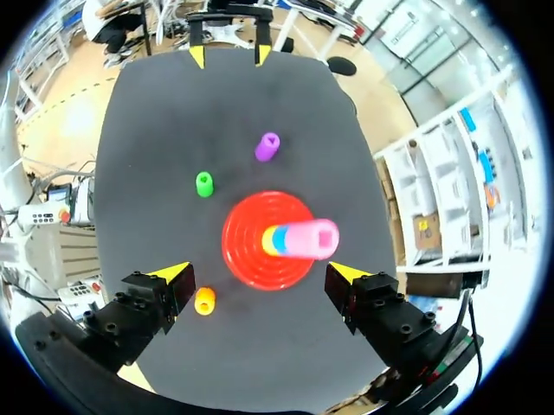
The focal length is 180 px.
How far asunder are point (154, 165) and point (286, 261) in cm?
28.9

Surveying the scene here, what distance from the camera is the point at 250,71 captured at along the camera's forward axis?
15.20 inches

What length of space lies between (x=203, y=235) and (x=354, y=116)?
1.632 ft

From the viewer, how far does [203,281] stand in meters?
0.27

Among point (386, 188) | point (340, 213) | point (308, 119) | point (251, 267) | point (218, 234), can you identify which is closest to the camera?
point (251, 267)

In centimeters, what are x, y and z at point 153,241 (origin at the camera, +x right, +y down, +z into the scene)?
(-19.0, 6.7, 26.2)

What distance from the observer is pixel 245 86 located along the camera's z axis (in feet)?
1.22

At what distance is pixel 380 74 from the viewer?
77.49 inches

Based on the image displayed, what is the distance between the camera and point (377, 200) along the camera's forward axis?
1.321 ft

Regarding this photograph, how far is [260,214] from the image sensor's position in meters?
0.29

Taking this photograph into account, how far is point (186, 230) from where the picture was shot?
0.923ft

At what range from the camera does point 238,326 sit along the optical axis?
0.872 ft

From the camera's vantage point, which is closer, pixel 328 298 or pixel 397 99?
pixel 328 298

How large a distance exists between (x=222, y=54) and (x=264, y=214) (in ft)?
1.52

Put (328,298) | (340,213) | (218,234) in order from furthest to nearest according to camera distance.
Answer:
1. (340,213)
2. (328,298)
3. (218,234)

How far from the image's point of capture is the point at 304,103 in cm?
40.3

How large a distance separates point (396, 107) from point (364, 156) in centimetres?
243.3

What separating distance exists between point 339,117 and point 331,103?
0.05 metres

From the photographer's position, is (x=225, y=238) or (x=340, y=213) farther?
(x=340, y=213)

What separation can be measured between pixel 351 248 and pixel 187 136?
0.41 metres

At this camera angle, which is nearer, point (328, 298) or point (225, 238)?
point (225, 238)

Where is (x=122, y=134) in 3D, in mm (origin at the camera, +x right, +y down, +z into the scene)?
(-300, -141, 274)

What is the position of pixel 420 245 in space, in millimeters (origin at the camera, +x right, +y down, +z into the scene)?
(1357, 389, 1157)
